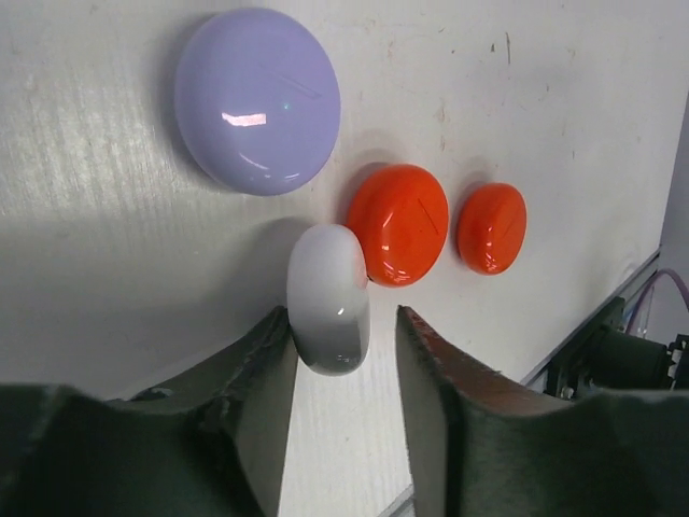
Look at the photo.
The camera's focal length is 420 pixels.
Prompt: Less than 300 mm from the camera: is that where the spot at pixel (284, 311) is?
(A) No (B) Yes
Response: (B) Yes

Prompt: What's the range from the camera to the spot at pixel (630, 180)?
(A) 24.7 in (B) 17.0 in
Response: (B) 17.0 in

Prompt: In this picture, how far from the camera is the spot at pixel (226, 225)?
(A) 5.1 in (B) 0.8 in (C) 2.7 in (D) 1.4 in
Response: (A) 5.1 in

